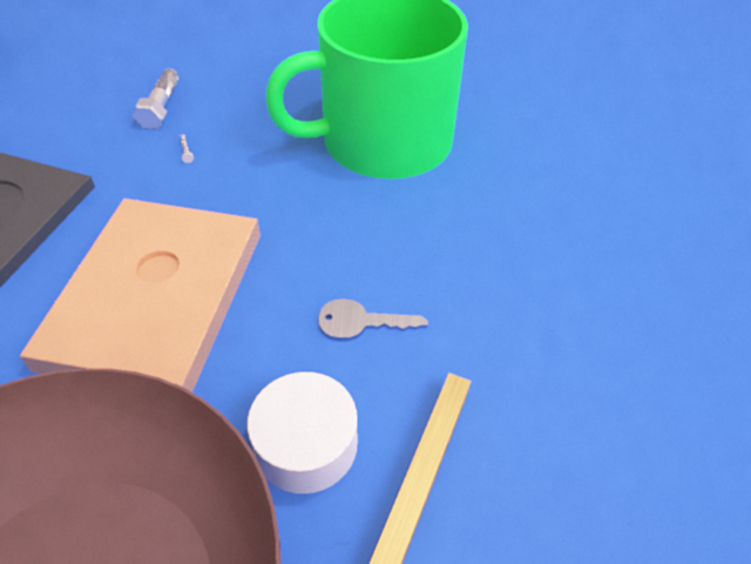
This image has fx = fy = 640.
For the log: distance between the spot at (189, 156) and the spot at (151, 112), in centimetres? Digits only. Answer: 4.6
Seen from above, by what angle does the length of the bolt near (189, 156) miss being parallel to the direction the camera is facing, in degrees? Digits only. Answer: 20
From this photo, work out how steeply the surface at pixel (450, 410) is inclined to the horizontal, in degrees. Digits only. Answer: 0
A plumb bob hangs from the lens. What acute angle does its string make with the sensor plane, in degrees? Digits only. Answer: 50
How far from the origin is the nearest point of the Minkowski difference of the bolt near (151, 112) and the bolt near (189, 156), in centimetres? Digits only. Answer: 1.8
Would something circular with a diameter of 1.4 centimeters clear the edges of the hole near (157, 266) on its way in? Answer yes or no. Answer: yes
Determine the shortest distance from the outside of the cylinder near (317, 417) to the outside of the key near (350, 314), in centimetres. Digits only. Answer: 3.5
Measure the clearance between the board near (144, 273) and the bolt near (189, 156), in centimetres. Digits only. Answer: 5.2
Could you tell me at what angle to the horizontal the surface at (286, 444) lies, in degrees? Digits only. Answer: 0
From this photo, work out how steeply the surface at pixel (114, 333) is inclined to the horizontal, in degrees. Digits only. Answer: 0
